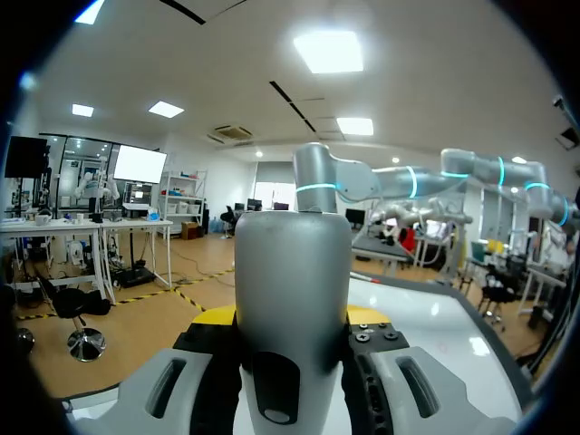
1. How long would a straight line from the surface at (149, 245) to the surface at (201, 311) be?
Roughly 256.3 centimeters in a straight line.
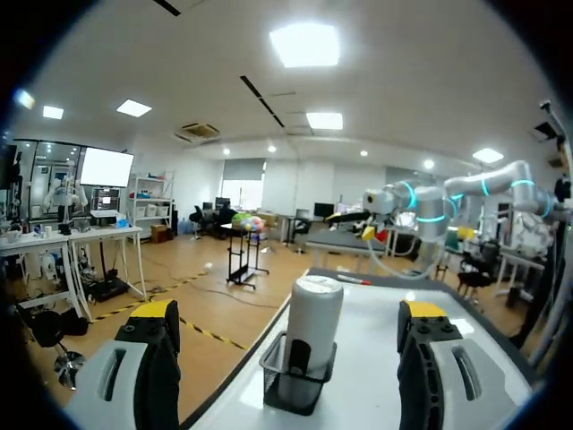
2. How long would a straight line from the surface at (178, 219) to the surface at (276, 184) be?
Roughly 293.1 centimeters in a straight line.
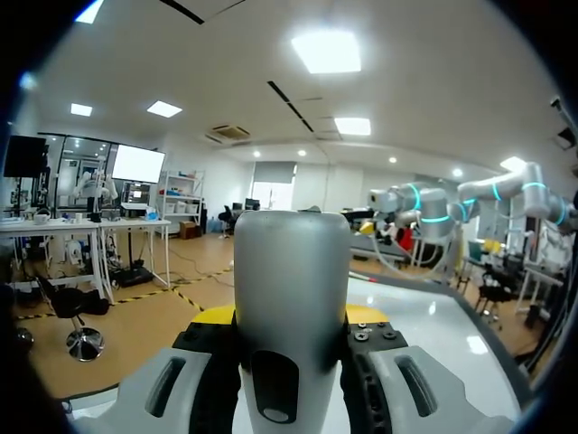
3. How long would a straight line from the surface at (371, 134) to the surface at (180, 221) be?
Roughly 460.4 centimeters in a straight line.
